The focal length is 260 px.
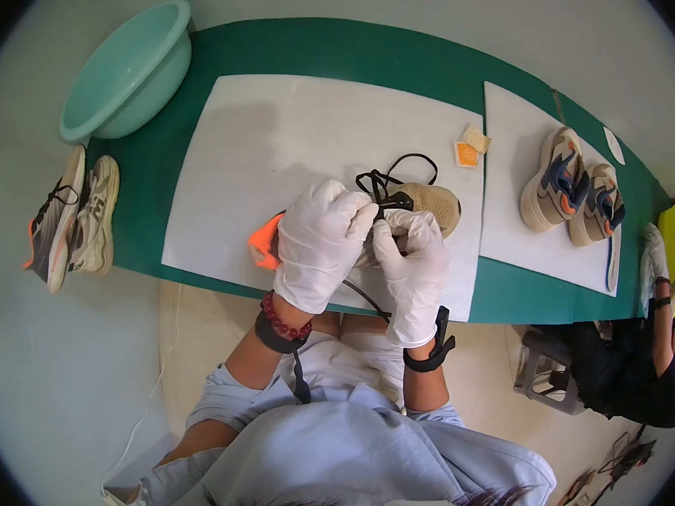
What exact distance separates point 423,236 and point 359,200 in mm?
76

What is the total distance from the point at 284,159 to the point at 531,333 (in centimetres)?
126.1

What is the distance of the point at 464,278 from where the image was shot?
370 millimetres

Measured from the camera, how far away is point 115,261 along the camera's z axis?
1.243 feet

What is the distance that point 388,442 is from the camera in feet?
0.698

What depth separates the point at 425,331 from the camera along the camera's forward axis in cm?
28.6

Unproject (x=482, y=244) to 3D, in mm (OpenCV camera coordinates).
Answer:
(234, -13, 372)

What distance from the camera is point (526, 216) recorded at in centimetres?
35.2

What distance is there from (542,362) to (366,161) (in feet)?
5.147

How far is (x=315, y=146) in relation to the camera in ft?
1.245

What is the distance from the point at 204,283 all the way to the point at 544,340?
4.202 feet

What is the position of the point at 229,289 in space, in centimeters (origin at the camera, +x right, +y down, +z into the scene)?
(-17.1, 5.8, 38.5)

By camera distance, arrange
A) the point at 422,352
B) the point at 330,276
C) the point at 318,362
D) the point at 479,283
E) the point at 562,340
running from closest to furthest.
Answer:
the point at 330,276, the point at 422,352, the point at 479,283, the point at 318,362, the point at 562,340

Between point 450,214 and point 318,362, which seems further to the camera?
point 318,362

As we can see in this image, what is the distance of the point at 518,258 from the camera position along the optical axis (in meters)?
0.371

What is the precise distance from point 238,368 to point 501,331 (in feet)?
4.064

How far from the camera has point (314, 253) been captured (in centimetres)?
23.5

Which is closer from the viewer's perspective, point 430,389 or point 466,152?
point 430,389

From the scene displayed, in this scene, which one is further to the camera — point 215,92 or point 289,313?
point 215,92

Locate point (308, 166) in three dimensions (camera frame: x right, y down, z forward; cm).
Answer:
(-4.4, -13.1, 37.9)

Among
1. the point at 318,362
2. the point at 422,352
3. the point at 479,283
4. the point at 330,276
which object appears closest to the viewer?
the point at 330,276

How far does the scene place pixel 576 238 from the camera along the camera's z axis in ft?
1.145

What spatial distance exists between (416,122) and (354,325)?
452 millimetres
